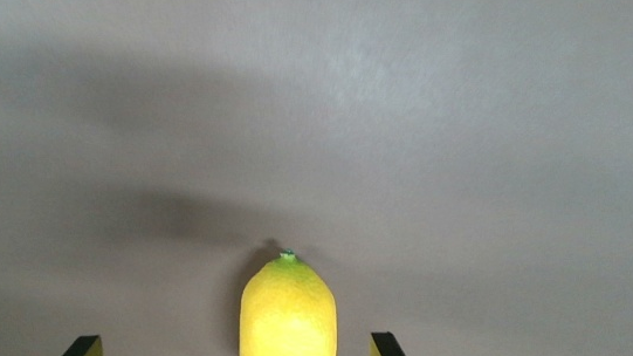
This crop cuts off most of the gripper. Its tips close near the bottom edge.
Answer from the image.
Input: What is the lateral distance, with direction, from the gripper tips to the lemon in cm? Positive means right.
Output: +2.2
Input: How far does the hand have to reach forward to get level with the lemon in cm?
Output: 6.9
